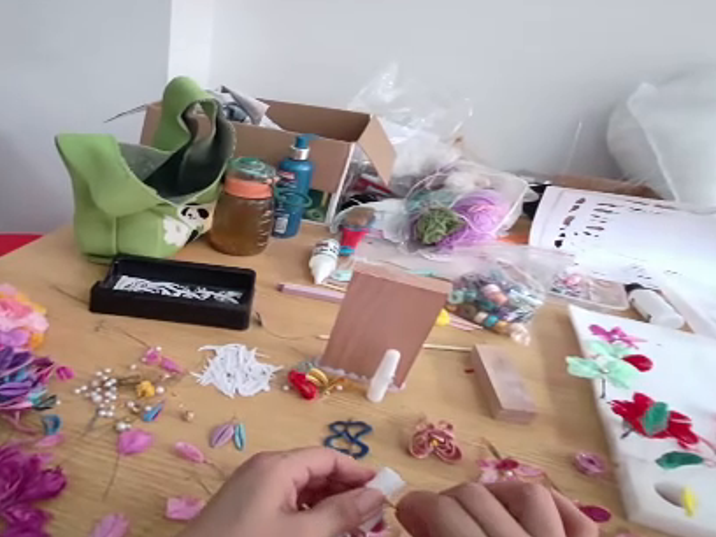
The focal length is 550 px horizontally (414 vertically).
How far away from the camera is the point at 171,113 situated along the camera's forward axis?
0.566 m

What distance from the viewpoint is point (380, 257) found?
2.534 ft

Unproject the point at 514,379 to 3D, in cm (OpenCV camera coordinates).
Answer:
(13.6, 13.1, 55.1)

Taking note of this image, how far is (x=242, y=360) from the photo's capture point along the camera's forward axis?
1.663 ft

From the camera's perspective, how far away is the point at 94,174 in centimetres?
48.3

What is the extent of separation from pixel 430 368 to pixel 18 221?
56.92 inches

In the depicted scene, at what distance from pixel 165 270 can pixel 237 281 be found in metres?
0.085

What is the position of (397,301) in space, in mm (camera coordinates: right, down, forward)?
(28, 32, 450)

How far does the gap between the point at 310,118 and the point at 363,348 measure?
55.4 cm

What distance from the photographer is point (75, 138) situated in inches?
18.79

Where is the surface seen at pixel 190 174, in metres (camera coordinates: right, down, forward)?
(-0.225, -0.168, 0.701)

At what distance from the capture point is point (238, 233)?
2.236ft

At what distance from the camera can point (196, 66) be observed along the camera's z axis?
1.147 meters

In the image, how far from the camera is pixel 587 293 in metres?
0.776

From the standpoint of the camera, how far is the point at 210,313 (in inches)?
22.49
